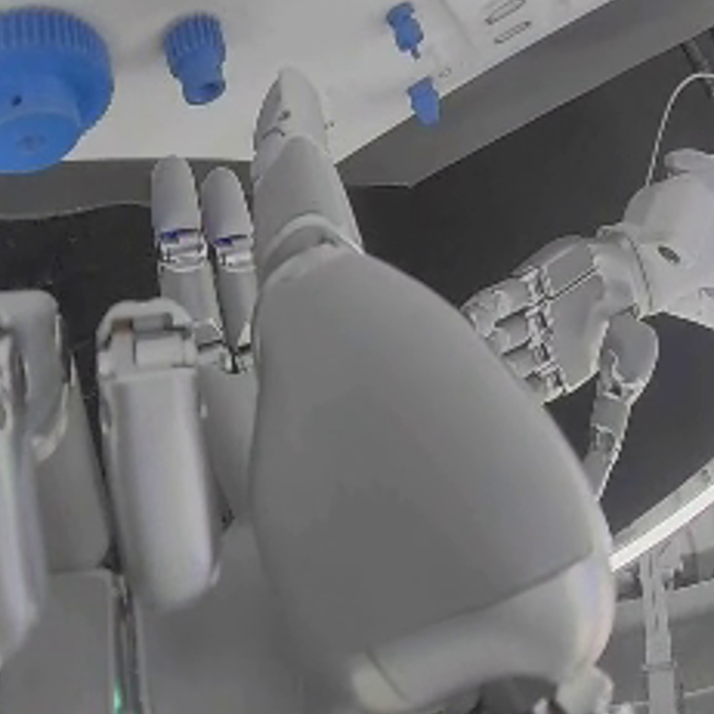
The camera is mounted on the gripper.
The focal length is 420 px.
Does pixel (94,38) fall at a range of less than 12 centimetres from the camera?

Yep.

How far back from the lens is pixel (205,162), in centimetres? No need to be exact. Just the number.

20

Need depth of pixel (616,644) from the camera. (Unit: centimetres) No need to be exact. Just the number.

266

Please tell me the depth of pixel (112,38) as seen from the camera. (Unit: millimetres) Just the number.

84

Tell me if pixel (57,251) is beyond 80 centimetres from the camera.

Nope.

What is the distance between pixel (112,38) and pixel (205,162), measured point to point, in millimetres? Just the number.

116

